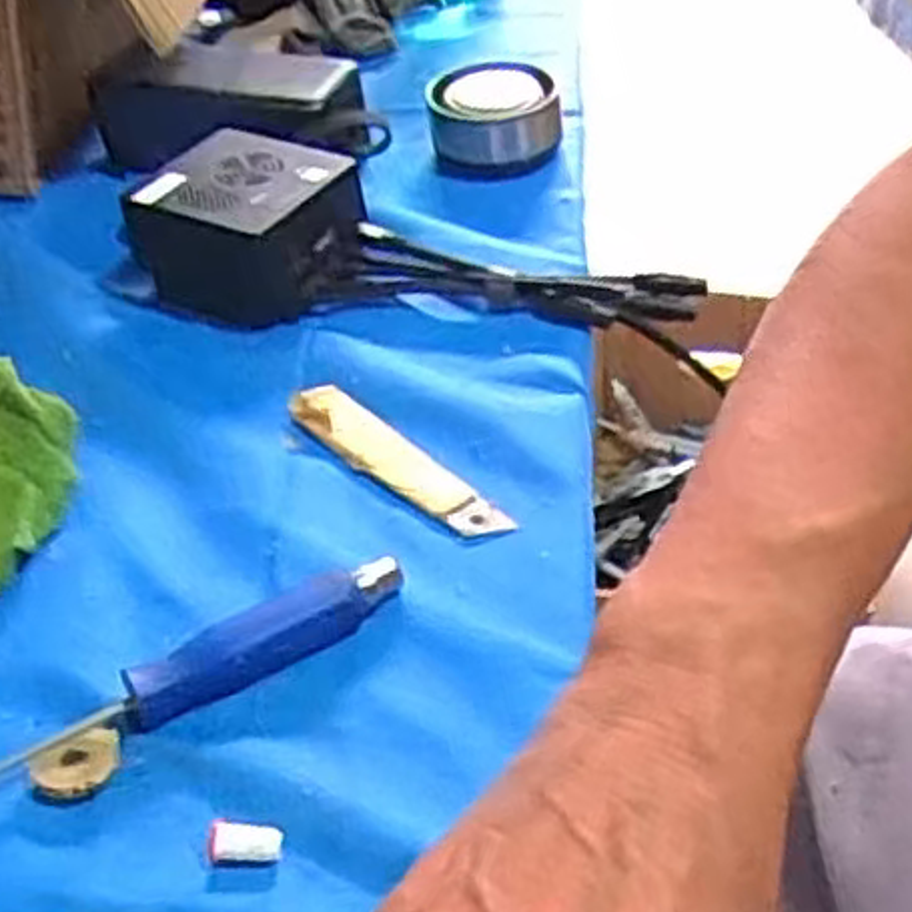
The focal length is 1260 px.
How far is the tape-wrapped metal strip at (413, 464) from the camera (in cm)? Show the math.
Edges: (297, 393), (492, 537)
True span ≈ 9.1 cm
Span in the image = sqrt((492 - 297)^2 + (537 - 393)^2) = 242 px
Depth = focal length * true span / span in the image = 1260 * 9.1 / 242 = 47.4 cm
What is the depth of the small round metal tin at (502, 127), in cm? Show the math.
Edges: (428, 119), (562, 119)
True span ≈ 6.8 cm
Span in the image = 562 - 428 = 134 px
Depth = focal length * true span / span in the image = 1260 * 6.8 / 134 = 63.9 cm
